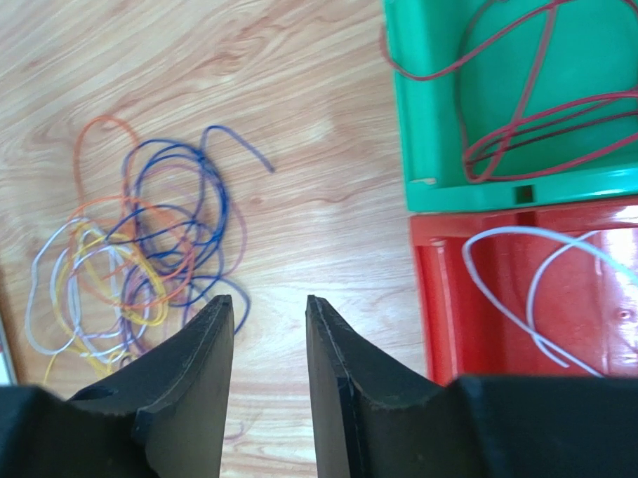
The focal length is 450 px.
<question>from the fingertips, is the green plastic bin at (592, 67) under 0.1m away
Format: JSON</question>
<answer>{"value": false}</answer>
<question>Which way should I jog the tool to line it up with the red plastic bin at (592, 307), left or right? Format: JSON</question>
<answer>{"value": "right"}</answer>
